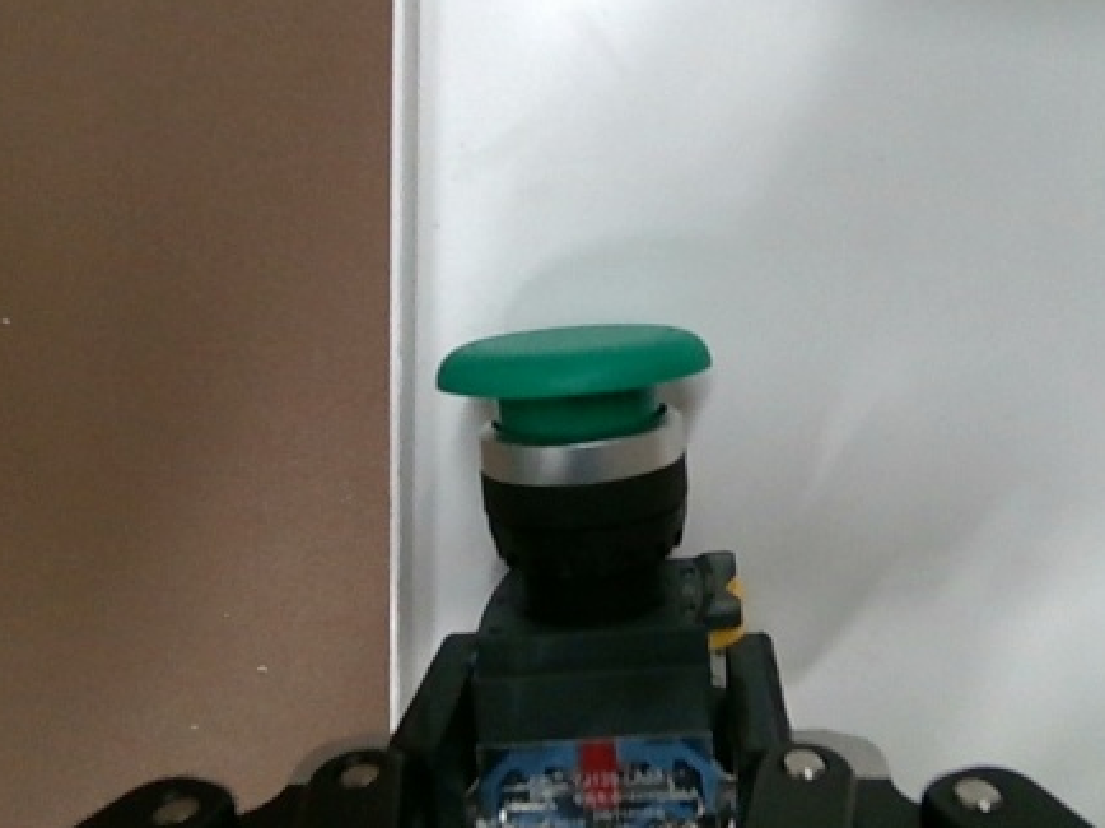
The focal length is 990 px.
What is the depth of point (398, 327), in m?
0.158
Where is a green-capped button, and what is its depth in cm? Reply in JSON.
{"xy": [576, 383], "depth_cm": 12.8}
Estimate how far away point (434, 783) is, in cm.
12.2
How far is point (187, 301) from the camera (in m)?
0.245
